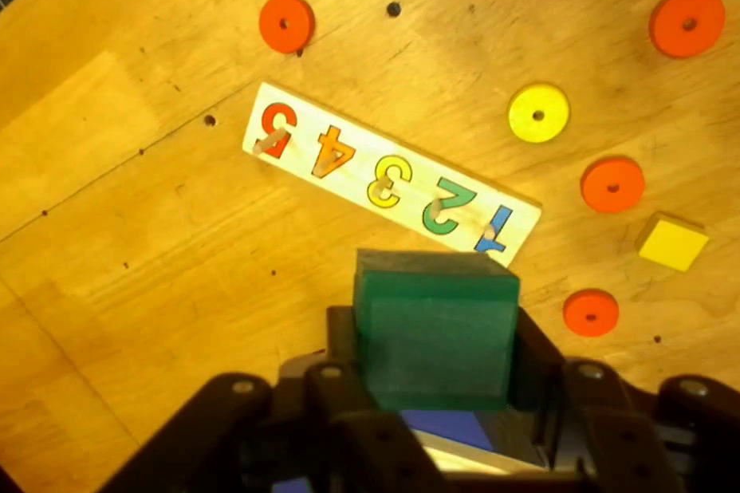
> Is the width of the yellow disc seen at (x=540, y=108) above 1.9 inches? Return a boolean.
false
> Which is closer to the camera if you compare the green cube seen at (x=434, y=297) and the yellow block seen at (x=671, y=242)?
the green cube
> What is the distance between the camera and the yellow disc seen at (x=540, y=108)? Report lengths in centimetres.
37.2 centimetres
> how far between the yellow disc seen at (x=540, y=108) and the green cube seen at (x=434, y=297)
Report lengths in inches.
10.8 inches
